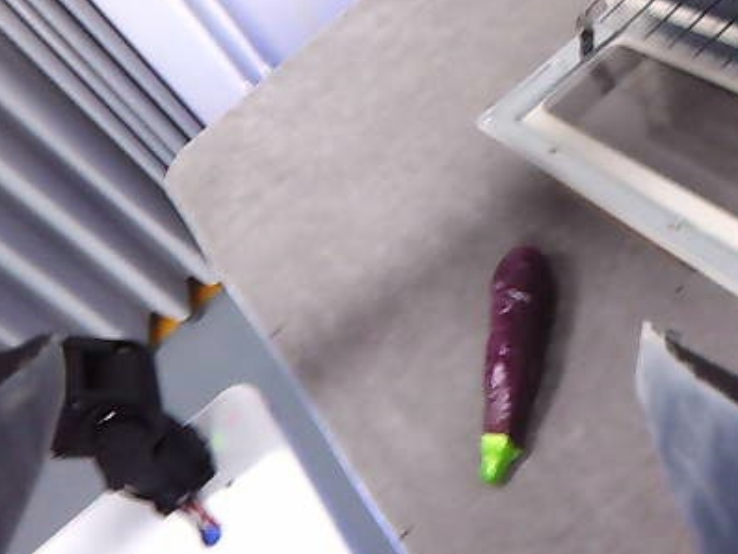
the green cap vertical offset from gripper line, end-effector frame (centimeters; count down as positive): +27.4
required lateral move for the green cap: right
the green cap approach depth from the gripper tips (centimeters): 32.2
